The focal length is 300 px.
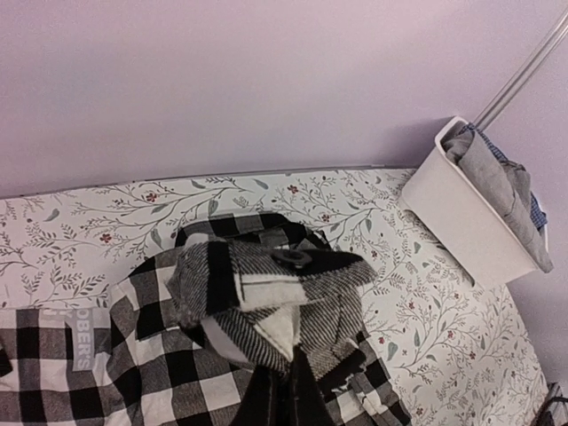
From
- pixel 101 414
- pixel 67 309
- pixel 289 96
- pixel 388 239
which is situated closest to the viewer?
pixel 101 414

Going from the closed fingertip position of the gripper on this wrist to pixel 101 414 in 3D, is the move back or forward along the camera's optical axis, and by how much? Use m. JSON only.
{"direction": "forward", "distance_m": 0.139}

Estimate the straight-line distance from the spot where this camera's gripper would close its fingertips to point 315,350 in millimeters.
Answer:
12

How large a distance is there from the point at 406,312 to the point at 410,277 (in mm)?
73

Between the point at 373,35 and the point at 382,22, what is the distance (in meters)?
0.024

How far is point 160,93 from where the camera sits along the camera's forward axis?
33.1cm

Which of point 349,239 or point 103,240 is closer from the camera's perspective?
point 103,240

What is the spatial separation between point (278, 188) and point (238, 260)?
43.6 cm

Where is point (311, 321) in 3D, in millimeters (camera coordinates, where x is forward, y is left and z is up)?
(90, -10, -35)

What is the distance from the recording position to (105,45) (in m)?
0.249

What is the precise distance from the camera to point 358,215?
1.796 feet

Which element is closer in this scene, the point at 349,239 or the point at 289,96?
the point at 289,96

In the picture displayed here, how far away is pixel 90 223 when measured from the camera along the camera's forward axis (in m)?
0.360

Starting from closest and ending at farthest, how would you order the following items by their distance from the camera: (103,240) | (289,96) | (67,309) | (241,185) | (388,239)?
(67,309) < (103,240) < (289,96) < (241,185) < (388,239)

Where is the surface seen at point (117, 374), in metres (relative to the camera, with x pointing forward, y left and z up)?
(0.258, 0.175, -0.177)

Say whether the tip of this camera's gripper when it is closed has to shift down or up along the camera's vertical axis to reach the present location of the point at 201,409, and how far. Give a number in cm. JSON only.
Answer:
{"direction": "down", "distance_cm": 17.3}

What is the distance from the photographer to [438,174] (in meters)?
0.495

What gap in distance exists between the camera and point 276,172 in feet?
1.764

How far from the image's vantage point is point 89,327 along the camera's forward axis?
28.8cm

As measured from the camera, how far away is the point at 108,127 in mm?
336

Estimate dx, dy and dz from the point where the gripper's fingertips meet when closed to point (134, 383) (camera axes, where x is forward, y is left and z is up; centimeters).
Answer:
(17.1, 16.0, -13.8)

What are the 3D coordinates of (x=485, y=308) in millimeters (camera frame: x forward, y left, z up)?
(533, -448, -217)

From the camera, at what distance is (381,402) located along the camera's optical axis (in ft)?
1.105

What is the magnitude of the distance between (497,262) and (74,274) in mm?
700

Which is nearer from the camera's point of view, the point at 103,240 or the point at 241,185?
the point at 103,240

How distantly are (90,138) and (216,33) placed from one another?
0.210 meters

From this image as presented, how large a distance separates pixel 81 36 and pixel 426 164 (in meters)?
0.564
